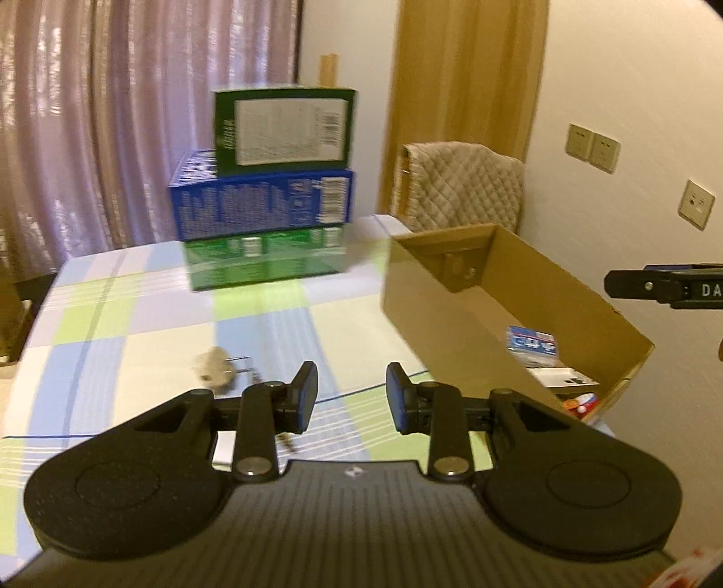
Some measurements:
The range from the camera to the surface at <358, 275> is 59.6 cm.
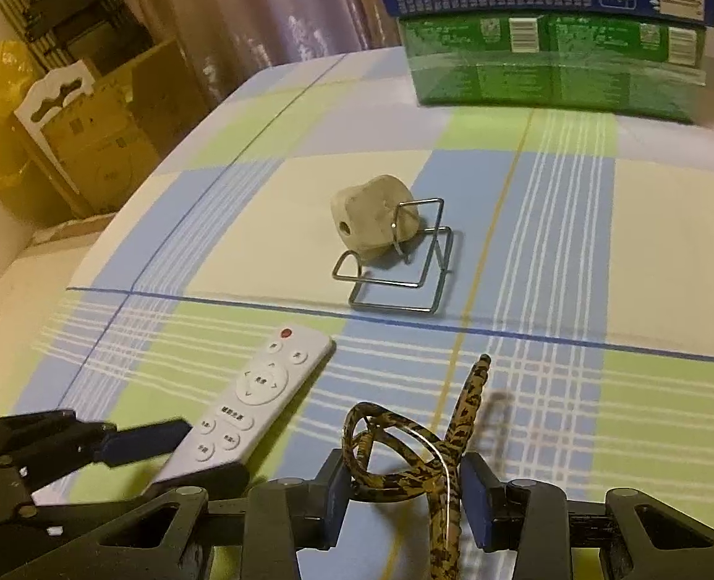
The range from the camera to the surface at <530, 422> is 19.2 cm.
